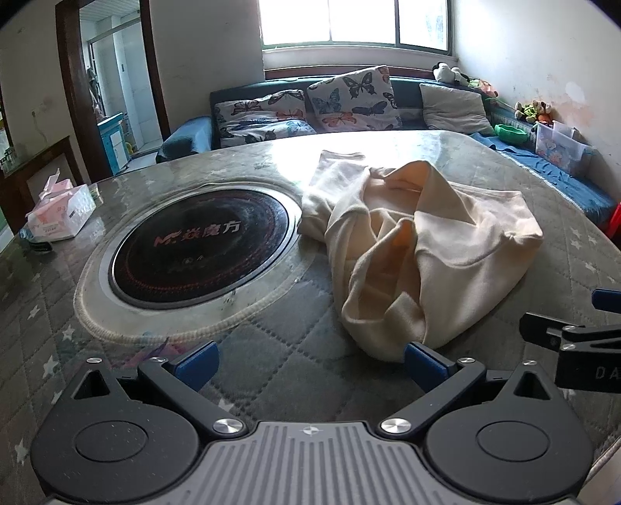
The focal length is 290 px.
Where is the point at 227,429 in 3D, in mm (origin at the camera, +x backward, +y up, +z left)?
(-62, -38, 21)

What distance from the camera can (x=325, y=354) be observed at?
0.629 ft

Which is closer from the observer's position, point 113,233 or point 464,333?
point 464,333

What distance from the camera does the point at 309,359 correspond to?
190mm

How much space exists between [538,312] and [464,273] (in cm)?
8.7

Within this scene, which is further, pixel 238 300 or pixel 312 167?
pixel 312 167

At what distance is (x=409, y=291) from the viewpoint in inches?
7.97

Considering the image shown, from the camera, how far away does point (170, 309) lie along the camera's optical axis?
234mm

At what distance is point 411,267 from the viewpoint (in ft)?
0.679

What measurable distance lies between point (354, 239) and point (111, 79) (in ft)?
14.893

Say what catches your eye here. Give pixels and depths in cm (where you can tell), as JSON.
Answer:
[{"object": "pink tissue box", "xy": [60, 212]}, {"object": "quilted grey table", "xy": [272, 350], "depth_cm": 19.7}, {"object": "round black cooktop", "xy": [202, 249], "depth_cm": 30.0}]

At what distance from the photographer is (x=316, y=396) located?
0.169 metres

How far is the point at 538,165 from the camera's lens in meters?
1.289

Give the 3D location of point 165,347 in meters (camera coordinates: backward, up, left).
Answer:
(-0.200, -0.057, 0.114)

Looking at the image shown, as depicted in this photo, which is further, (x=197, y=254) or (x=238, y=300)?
(x=197, y=254)

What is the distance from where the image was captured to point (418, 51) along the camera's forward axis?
6.961 ft

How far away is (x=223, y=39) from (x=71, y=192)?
1.877m

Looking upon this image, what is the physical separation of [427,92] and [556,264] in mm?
2137
